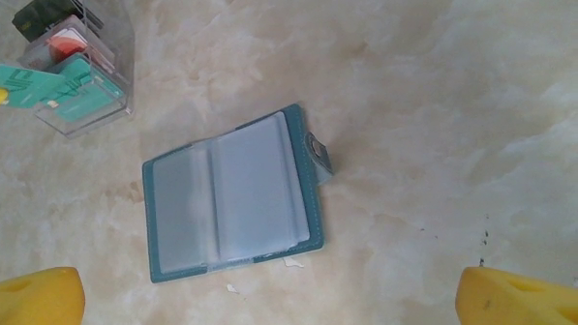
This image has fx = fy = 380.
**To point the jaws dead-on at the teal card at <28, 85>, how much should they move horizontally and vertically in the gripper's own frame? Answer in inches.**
left 8.9 in / down 1.3 in

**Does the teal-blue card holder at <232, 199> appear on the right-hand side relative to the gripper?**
nope

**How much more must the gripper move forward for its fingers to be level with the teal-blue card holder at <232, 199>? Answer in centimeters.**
16.7 cm

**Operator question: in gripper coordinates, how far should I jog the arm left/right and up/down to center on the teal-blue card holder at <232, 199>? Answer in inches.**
left 1.0 in / down 3.4 in

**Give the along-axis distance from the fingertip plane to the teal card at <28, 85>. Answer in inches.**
11.0 in

